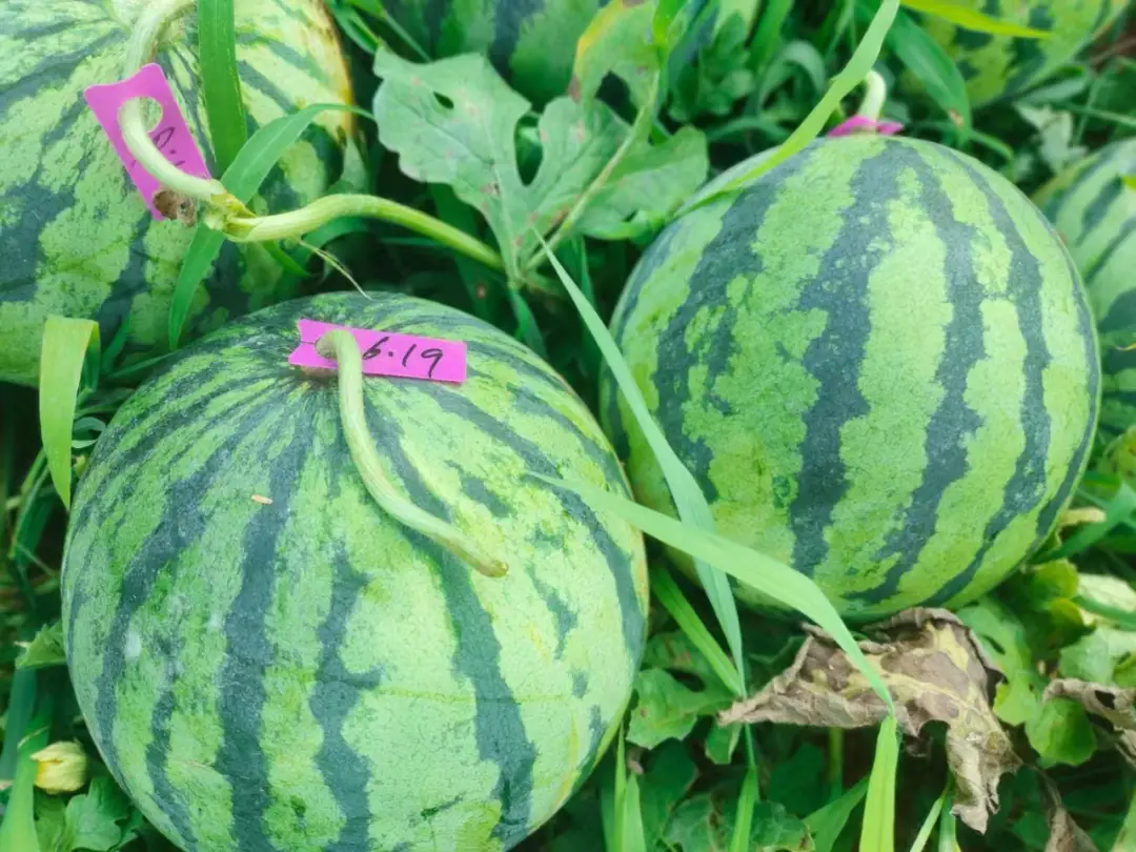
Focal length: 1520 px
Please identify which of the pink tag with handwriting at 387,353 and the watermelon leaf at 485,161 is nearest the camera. pink tag with handwriting
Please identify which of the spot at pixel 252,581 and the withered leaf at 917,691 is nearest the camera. spot at pixel 252,581
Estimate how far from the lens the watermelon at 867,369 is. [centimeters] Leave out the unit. 59.1
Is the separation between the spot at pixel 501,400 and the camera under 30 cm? No.
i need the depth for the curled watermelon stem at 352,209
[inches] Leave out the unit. 23.8
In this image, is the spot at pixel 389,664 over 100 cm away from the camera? No.
